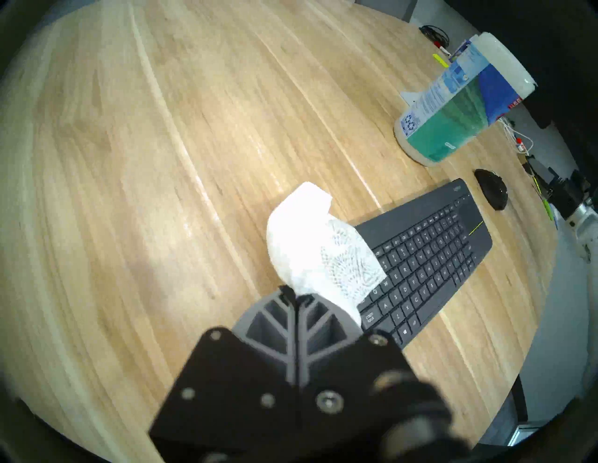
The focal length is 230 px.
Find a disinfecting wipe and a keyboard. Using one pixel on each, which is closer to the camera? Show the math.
Disinfecting wipe: at (484, 81), depth ≈ 23.3 cm
Keyboard: at (428, 243), depth ≈ 28.5 cm
Depths: 23.3 < 28.5
Closer: disinfecting wipe
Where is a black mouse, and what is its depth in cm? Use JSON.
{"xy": [493, 187], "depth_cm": 42.9}
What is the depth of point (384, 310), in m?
0.223
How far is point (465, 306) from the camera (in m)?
0.297
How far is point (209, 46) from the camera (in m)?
0.300
